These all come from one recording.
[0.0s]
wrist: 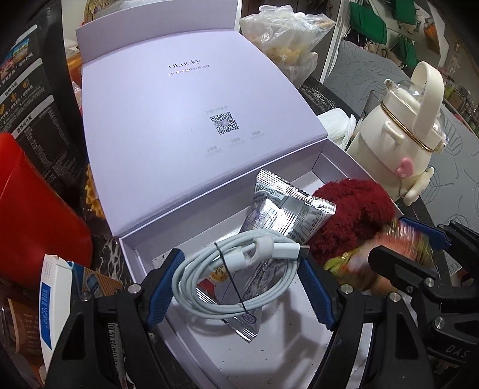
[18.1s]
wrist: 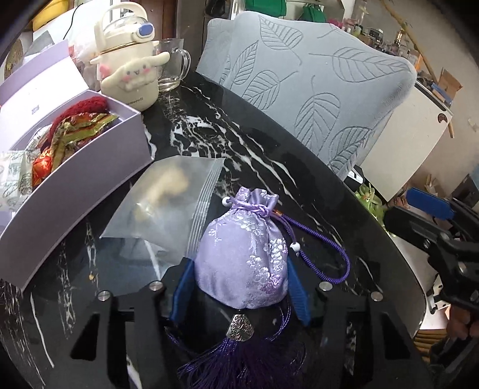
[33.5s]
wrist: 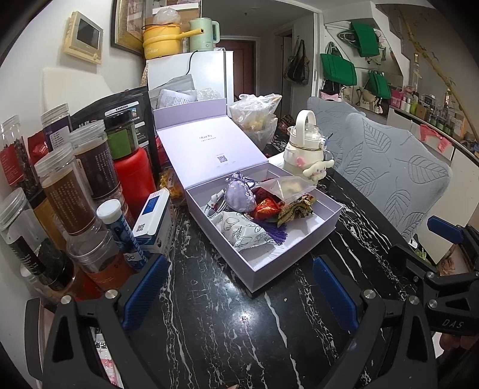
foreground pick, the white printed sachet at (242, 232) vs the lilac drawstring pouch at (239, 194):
the white printed sachet
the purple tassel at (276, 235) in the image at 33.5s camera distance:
321 mm
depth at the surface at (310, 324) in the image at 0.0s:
126 mm
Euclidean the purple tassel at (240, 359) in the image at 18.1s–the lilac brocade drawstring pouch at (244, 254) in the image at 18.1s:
69 mm
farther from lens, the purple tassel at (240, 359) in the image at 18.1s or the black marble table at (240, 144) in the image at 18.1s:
the black marble table
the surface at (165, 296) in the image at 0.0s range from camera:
79 mm
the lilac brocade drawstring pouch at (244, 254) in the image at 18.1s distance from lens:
96 mm
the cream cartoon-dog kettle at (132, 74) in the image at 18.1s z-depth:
162 mm
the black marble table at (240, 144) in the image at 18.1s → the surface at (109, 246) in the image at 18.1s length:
171 mm
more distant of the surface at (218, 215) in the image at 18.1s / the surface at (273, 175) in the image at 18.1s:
the surface at (273, 175) in the image at 18.1s
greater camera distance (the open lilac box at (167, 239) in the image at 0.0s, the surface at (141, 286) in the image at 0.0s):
the open lilac box at (167, 239) in the image at 0.0s
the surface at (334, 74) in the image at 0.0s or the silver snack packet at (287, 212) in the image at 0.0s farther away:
the surface at (334, 74) in the image at 0.0s
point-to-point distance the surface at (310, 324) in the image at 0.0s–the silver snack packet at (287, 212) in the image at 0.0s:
104 mm
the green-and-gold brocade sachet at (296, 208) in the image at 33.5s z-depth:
327 mm
